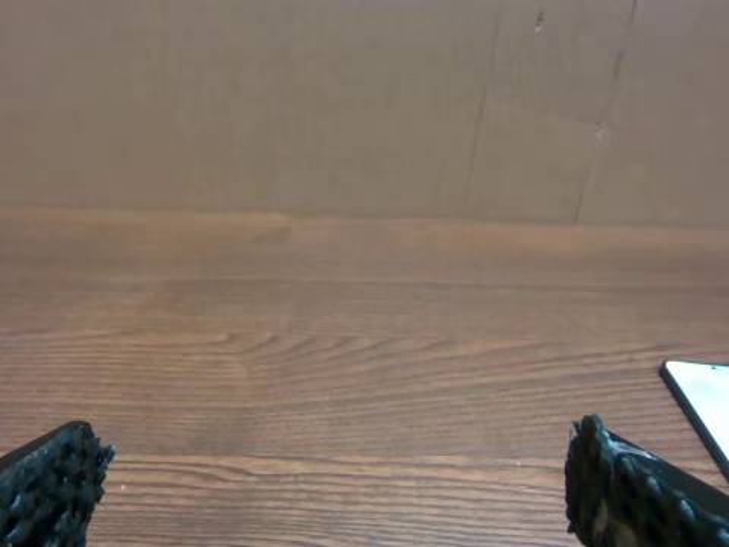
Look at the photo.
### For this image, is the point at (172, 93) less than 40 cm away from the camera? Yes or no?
no

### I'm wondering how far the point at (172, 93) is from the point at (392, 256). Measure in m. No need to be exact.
0.31 m

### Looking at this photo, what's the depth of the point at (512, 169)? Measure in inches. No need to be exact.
24 in

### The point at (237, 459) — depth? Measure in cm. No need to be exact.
29 cm

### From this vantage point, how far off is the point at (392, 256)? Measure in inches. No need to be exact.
21 in

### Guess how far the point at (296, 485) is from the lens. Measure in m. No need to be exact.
0.28 m

